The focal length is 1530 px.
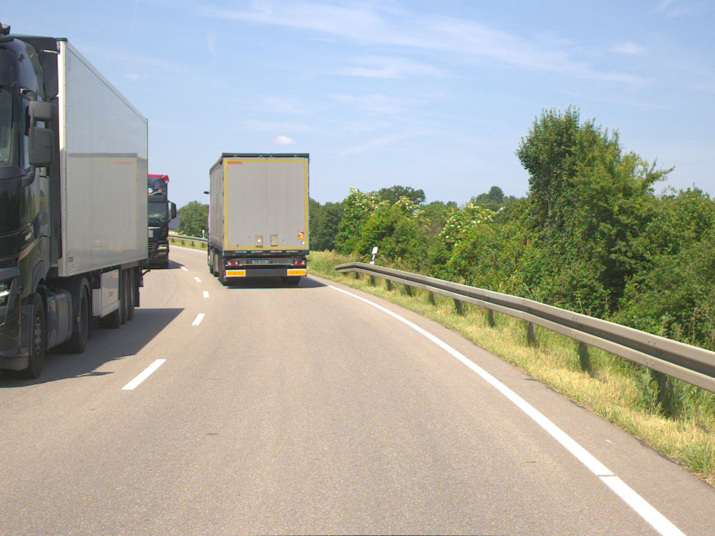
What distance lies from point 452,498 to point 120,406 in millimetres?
5640

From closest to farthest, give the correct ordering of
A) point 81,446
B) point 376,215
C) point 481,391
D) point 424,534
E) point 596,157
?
point 424,534 → point 81,446 → point 481,391 → point 596,157 → point 376,215

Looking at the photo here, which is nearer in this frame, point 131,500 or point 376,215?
point 131,500

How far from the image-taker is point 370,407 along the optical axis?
14254mm

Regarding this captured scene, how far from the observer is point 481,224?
59458 mm

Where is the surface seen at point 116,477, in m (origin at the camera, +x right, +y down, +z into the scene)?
(-1.56, 1.35, 9.95)

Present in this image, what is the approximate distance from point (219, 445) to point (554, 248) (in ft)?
97.4

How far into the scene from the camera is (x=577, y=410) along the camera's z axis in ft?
45.4

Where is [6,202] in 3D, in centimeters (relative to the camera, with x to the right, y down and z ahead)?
(-381, -71, 1670)

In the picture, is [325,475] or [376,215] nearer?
[325,475]

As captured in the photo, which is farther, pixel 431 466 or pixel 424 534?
pixel 431 466

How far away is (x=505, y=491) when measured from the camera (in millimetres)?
9382

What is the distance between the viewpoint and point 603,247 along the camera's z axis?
123 feet

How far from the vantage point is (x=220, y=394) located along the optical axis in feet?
50.0

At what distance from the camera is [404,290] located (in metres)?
38.3

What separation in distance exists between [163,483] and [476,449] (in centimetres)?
264

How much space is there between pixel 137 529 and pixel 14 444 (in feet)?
12.0

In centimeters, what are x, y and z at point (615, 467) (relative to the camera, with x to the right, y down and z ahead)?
(176, 135, 1042)

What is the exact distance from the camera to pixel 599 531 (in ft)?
26.9

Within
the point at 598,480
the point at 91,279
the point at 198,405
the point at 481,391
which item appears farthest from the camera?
the point at 91,279

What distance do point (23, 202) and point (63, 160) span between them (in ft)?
2.31

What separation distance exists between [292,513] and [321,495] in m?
0.54

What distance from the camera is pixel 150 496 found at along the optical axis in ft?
30.5
